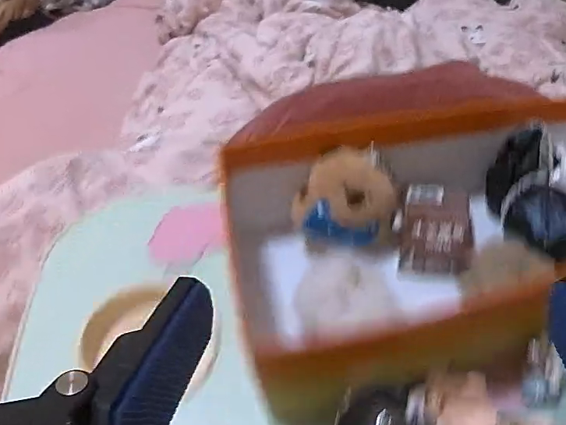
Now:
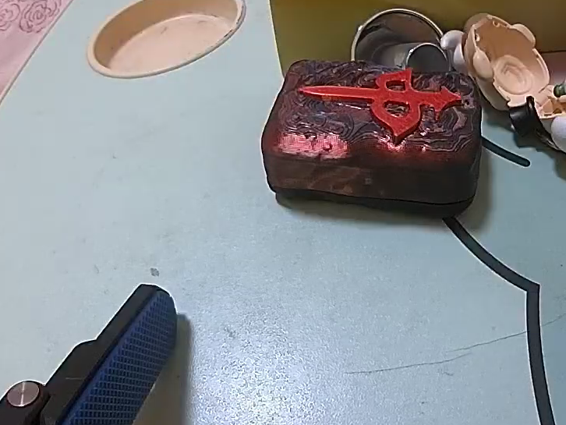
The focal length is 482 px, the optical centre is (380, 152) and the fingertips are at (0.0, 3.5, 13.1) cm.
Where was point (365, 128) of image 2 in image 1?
out of view
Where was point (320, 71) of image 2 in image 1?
out of view
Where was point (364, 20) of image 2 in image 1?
[341, 403]
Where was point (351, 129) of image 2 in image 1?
out of view
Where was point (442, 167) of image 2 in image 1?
out of view
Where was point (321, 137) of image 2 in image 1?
out of view
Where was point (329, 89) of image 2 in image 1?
out of view
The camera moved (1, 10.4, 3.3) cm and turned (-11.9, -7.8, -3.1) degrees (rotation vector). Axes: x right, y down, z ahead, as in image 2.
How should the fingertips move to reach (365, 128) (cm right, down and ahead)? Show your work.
Same point in image 1: out of view, so can't triangulate
Depth by eye ≈ 12.1 cm
Right of the camera = (x - centre x) · depth / focal length = (365 - 380) · 12.1 / 482 = -0.4 cm
Down from the camera = (y - centre y) · depth / focal length = (128 - 152) · 12.1 / 482 = -0.6 cm
Offset = (right, down, depth) - fingertips = (-0.4, -0.6, 12.1) - (0.0, 3.5, 13.1) = (-0.4, -4.1, -1.0) cm
Would the fingertips close on that exact spot? no
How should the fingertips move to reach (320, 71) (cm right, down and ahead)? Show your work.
Same point in image 1: out of view, so can't triangulate
Depth by eye ≈ 13.7 cm
Right of the camera = (x - centre x) · depth / focal length = (320 - 380) · 13.7 / 482 = -1.7 cm
Down from the camera = (y - centre y) · depth / focal length = (71 - 152) · 13.7 / 482 = -2.3 cm
Offset = (right, down, depth) - fingertips = (-1.7, -2.3, 13.7) - (0.0, 3.5, 13.1) = (-1.7, -5.8, 0.6) cm
Would the fingertips close on that exact spot? no
